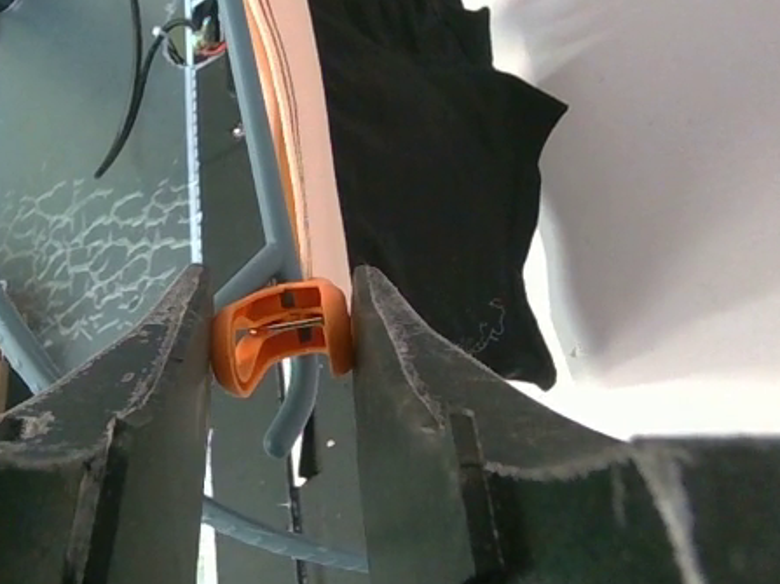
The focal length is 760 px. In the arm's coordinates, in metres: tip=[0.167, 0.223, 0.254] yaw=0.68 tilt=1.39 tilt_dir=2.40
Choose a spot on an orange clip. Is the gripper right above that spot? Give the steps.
Orange clip: at (280, 325)
Where the gripper would land: (652, 425)
Error right in the image ≈ 0.009 m, ignoring height (the point only appears left of the landing spot because of the viewpoint)
Error up in the image ≈ -0.014 m, ignoring height (the point only appears above the landing spot because of the viewpoint)
Image right, in the arm's axes = (cos(yaw), sin(yaw)) = (cos(0.68), sin(0.68)) = (0.778, 0.629)
Image up, in the arm's axes = (-sin(yaw), cos(yaw)) = (-0.629, 0.778)
Move = error right × image right + error up × image up = 0.009 × (0.778, 0.629) + (-0.014) × (-0.629, 0.778) = (0.016, -0.005) m
Target = tip + move = (0.167, 0.223) + (0.016, -0.005) = (0.183, 0.218) m
Distance to move = √(0.016² + (-0.005)²) = 0.017 m
Lined up (within 0.02 m)? 0.017 < 0.02, so yes
